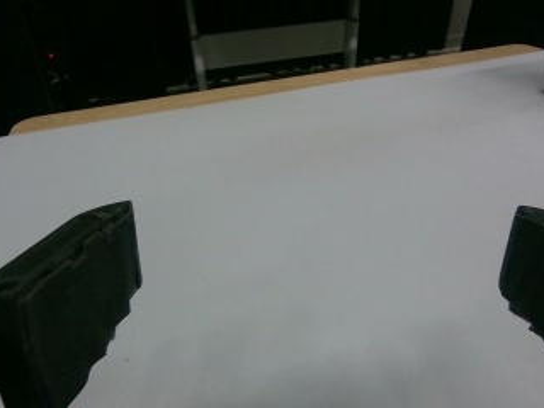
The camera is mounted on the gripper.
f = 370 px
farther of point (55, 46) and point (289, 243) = point (55, 46)
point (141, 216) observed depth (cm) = 26.3
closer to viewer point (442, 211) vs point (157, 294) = point (157, 294)
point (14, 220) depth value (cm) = 26.7
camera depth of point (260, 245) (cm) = 23.5
